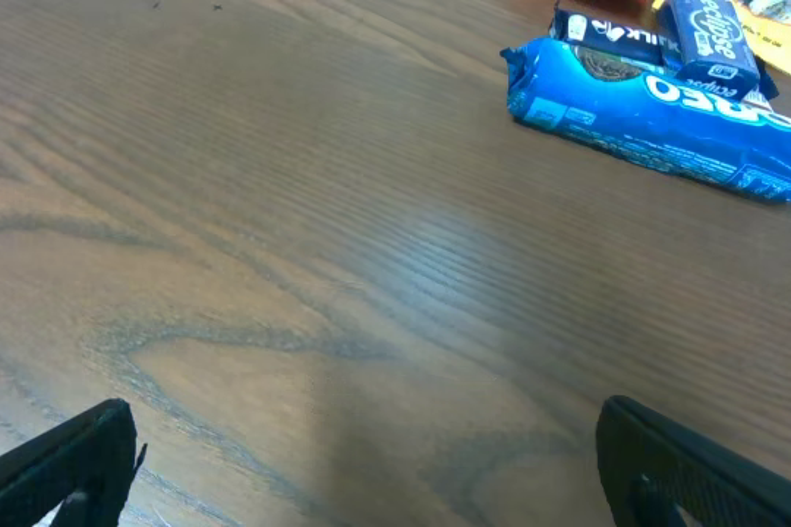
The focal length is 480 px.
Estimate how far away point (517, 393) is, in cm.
19.4
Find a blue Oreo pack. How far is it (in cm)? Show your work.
Position in the image: (690, 133)
Endpoints: (651, 167), (681, 83)
Apparent size = √((681 − 651)² + (167 − 83)²) = 89 px
Physical size ≈ 4.3 cm
Distance = focal length × physical size ÷ apparent size = 480 × 4.3 ÷ 89 = 23.2 cm
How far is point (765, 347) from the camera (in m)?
0.215
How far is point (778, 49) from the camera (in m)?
0.317
